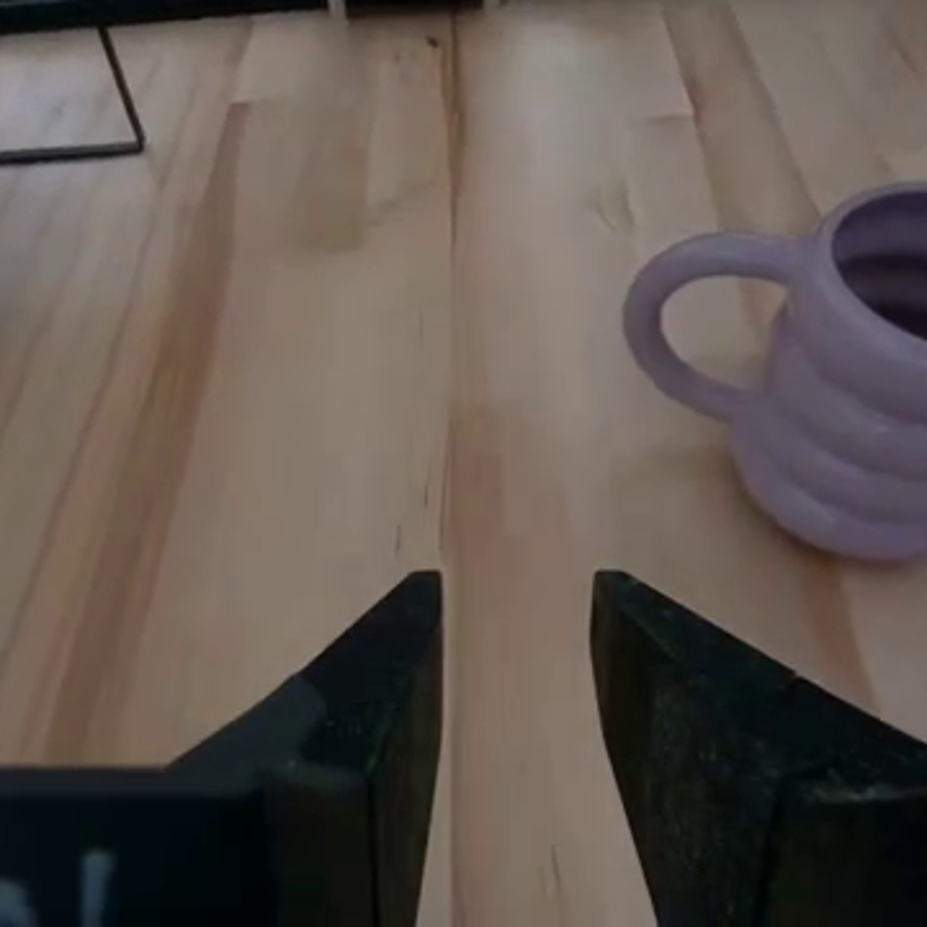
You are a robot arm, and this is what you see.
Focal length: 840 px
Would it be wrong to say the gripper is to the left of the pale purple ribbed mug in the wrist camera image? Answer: No
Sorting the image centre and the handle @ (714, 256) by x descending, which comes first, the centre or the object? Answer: The object
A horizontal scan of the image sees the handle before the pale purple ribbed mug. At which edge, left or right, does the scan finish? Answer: Right
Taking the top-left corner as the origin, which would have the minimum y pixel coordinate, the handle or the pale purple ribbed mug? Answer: The handle
